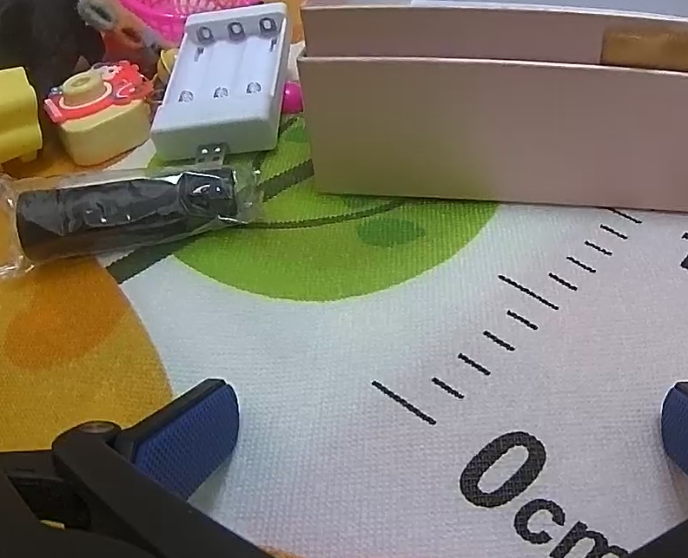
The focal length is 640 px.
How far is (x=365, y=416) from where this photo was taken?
0.486 ft

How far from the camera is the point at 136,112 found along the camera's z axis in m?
0.248

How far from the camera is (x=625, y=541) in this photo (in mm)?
115

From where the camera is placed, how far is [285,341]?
0.169m

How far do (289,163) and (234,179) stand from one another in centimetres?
3.7

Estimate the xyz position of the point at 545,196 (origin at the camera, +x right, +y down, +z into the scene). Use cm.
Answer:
(6.4, -2.6, 19.9)

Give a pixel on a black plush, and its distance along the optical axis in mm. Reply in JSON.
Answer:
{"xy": [15, 19], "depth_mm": 246}

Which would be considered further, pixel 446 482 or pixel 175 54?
pixel 175 54

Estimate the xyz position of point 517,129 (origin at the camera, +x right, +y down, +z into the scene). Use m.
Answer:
(0.051, -0.045, 0.185)

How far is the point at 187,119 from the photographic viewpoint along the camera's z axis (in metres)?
0.231

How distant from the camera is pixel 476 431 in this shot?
0.465 feet

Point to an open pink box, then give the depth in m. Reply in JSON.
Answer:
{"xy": [604, 145], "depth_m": 0.181}

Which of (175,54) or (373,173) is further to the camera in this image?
(175,54)

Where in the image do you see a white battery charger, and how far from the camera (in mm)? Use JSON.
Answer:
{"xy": [228, 84], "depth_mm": 249}

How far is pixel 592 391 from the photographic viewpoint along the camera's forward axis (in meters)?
0.145

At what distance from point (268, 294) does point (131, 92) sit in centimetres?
12.5

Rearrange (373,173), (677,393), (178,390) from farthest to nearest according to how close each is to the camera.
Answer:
(373,173), (178,390), (677,393)

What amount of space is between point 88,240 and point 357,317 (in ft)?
0.295

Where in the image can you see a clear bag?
(119, 214)

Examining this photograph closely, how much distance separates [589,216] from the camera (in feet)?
0.638

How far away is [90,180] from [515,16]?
0.460 ft
